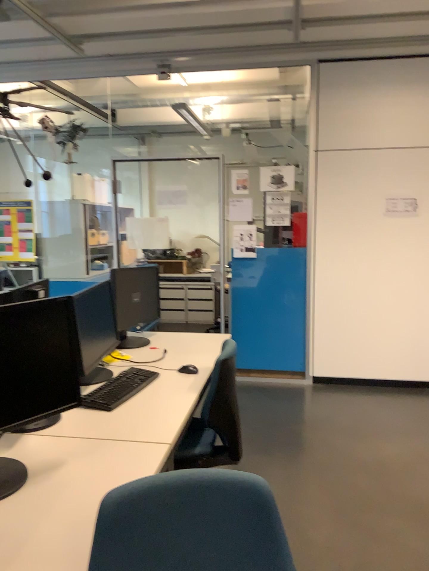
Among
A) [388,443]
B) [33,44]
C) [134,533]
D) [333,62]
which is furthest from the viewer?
[333,62]

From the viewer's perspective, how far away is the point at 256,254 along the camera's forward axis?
4.36 meters

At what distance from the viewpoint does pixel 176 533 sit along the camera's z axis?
0.97 meters

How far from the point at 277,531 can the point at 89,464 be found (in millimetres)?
726

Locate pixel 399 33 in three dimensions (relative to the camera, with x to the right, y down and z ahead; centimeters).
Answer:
(132, -179, 341)

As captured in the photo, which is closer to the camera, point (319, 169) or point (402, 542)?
point (402, 542)

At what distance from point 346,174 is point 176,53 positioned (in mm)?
1718

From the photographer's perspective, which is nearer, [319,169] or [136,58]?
[136,58]

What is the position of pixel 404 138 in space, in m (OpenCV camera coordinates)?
(1.59, -1.22, 4.00)

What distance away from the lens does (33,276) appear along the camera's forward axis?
4.73 m

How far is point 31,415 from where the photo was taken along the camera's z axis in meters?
1.42

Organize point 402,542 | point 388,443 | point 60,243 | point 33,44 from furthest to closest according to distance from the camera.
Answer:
1. point 60,243
2. point 33,44
3. point 388,443
4. point 402,542

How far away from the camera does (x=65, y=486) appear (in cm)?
137

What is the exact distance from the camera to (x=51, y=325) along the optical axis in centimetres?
147

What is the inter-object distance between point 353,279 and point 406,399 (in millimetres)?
1105

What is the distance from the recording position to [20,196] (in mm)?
4715

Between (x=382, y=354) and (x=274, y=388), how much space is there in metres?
1.01

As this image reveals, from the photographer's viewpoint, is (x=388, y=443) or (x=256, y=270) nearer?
(x=388, y=443)

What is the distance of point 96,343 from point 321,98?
297 cm

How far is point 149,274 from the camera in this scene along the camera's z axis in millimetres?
3131

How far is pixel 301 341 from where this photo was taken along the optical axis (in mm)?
4395

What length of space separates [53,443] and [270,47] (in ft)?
10.6

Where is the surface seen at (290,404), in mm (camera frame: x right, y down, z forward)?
(614, 982, 3895)
